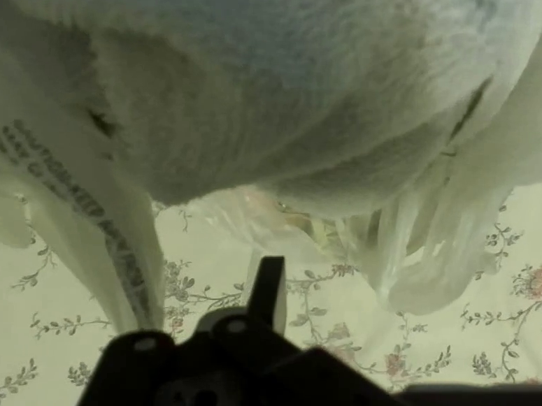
Is point (185, 302) more than 0.5 metres from where the picture was taken? (Y/N)
=> N
Is point (175, 10) more than 0.07 metres from where the picture was taken? (Y/N)
=> Y
Is point (54, 300) more than 0.83 metres from where the picture was taken? (Y/N)
=> N
Is point (59, 372) more than 0.3 metres from where the picture was taken? (Y/N)
=> Y
Is point (59, 124) more than 0.26 metres from where the picture was taken? (Y/N)
=> N
Is point (531, 251) more than 0.2 metres from where the picture was taken? (Y/N)
=> Y
What is the depth value of point (68, 283)?
=> approx. 0.384 metres
